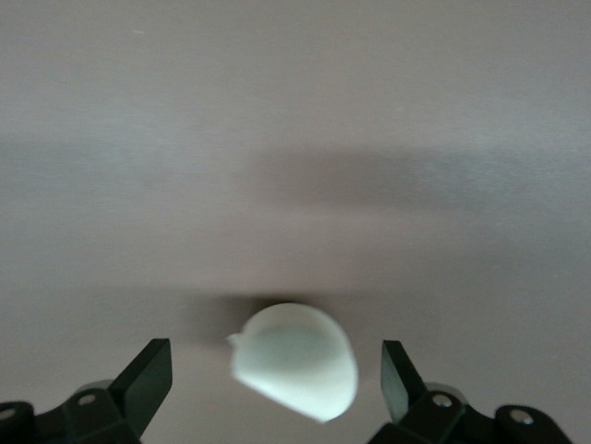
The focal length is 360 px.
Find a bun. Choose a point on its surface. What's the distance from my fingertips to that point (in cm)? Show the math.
Where the fingertips would meet: at (275, 361), depth ≈ 16.4 cm
Bun: at (296, 361), depth ≈ 17.2 cm
Forward = object depth - fingertip depth = 17.2 - 16.4 = 0.8 cm
Right of the fingertips ≈ 1.0 cm
Down from the fingertips ≈ 0.3 cm
Total distance = sqrt(forward^2 + right^2 + down^2) = sqrt(0.8^2 + 1.0^2 + 0.3^2) = 1.3 cm
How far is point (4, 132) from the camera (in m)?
0.181
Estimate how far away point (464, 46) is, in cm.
18.1
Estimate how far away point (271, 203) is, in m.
0.191
